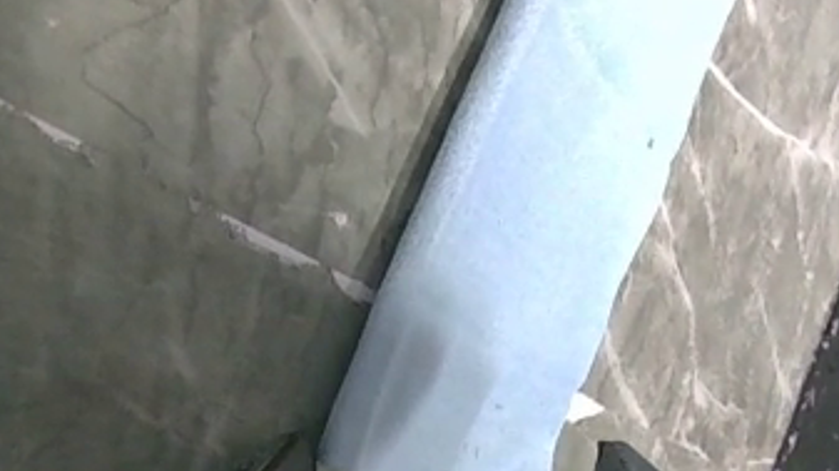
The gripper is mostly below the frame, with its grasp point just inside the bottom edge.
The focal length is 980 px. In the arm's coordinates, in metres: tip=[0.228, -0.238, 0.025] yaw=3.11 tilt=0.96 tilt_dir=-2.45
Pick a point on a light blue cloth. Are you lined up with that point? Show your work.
Light blue cloth: at (546, 188)
Where the gripper would land if it went straight down: (365, 427)
Offset right in the image ≈ 0.043 m
Offset up in the image ≈ 0.035 m
Image right, in the arm's axes = (cos(yaw), sin(yaw)) = (cos(3.11), sin(3.11)) = (-1.000, 0.032)
Image up, in the arm's axes = (-sin(yaw), cos(yaw)) = (-0.032, -1.000)
Move = offset right × image right + offset up × image up = 0.043 × (-1.000, 0.032) + 0.035 × (-0.032, -1.000) = (-0.044, -0.034) m
Target = tip + move = (0.228, -0.238) + (-0.044, -0.034) = (0.184, -0.272) m
Distance to move = √((-0.044)² + (-0.034)²) = 0.056 m
Lined up (within 0.02 m)? 0.056 ≥ 0.02, so no
